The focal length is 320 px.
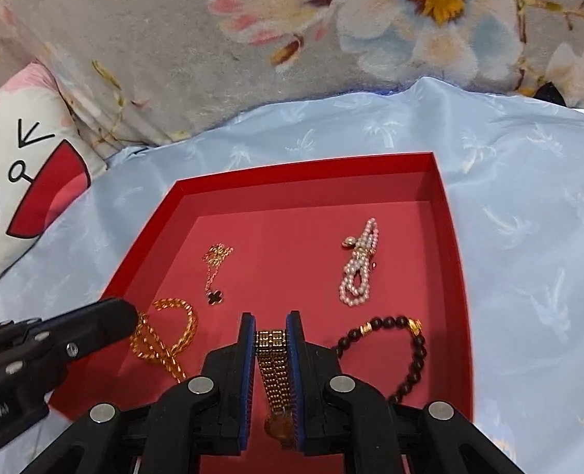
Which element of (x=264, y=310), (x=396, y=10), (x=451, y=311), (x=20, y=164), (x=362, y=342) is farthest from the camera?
(x=20, y=164)

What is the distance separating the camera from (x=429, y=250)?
8.79 inches

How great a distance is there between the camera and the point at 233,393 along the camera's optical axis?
0.246ft

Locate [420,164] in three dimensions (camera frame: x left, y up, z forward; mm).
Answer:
(-103, 58, 237)

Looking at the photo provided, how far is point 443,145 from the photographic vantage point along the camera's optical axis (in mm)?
272

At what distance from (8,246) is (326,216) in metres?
0.512

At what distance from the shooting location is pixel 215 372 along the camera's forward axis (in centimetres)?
8.4

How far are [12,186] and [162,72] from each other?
31.2 cm

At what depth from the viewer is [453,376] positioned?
0.472ft

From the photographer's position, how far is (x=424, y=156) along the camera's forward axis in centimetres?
23.1

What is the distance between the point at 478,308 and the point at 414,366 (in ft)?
0.200

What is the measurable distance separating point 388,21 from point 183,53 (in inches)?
10.58

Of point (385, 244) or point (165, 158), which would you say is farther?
point (165, 158)

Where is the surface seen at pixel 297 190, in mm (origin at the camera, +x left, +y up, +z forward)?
(-5, 42, 282)

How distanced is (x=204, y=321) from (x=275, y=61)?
323 mm

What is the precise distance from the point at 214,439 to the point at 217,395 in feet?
0.042

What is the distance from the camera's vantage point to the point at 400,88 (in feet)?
1.187

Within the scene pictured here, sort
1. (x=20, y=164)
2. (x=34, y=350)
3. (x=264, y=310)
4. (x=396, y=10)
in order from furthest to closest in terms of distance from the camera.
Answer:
(x=20, y=164)
(x=396, y=10)
(x=264, y=310)
(x=34, y=350)

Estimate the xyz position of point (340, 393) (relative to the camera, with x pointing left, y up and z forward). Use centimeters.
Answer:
(-1.3, -4.0, 7.4)

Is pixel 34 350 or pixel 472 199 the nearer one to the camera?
pixel 34 350

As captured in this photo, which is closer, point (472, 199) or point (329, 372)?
point (329, 372)

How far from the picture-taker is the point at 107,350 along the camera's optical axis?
0.669ft

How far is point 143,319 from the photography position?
0.242 m
